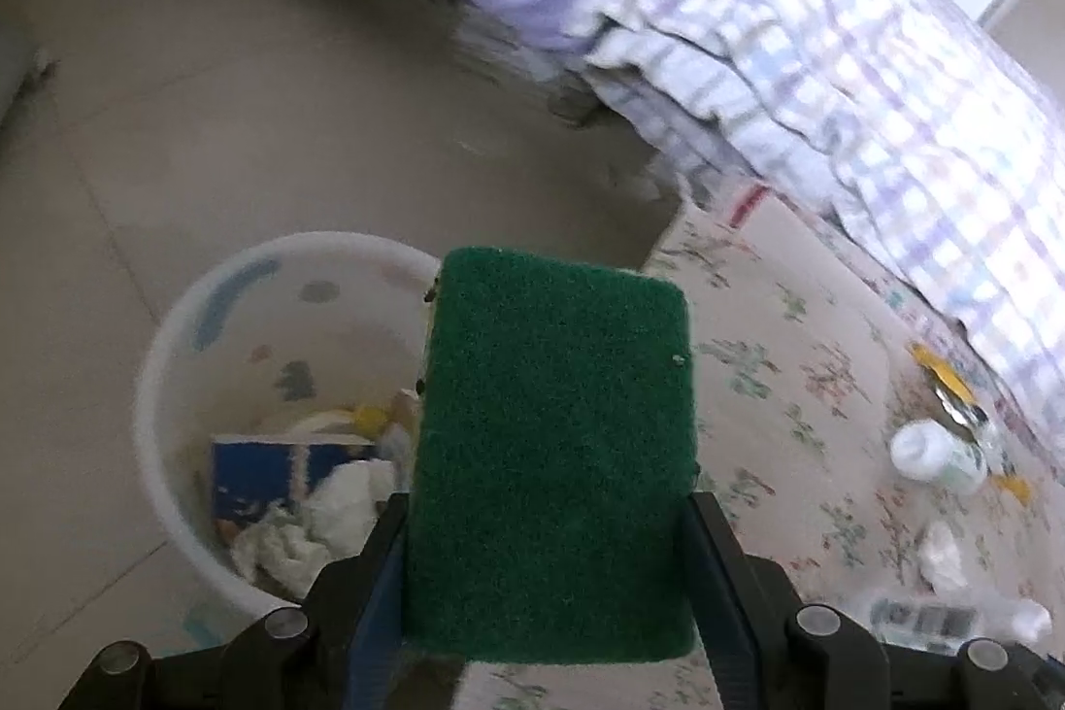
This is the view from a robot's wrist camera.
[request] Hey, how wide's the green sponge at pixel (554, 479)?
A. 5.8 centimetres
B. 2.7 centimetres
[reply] A
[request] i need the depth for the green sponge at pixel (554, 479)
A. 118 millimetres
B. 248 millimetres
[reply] A
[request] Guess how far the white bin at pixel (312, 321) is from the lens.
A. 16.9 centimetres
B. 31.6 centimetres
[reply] B
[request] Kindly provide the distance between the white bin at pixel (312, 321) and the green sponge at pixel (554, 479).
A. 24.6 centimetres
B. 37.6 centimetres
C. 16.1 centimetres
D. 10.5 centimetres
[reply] A
